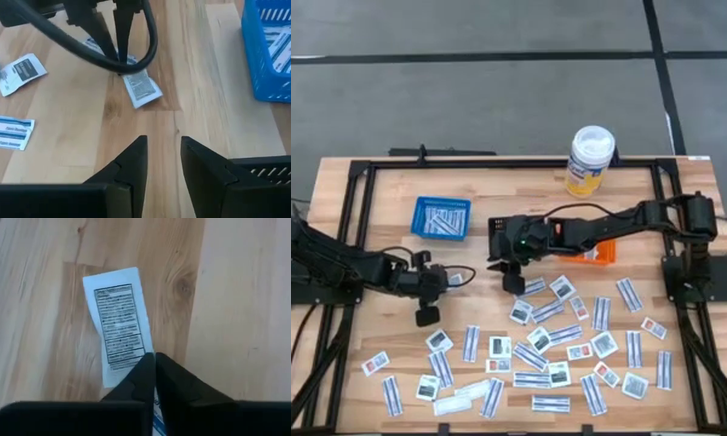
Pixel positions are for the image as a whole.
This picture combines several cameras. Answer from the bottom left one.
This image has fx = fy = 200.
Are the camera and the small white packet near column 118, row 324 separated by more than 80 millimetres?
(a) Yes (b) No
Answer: a
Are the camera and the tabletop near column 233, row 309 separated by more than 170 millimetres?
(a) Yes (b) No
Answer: b
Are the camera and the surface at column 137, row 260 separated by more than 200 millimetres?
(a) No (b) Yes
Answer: a
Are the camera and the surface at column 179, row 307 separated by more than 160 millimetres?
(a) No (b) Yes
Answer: a
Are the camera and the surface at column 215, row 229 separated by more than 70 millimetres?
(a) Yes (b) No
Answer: a
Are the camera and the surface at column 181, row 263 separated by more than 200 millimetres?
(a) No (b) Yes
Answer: a
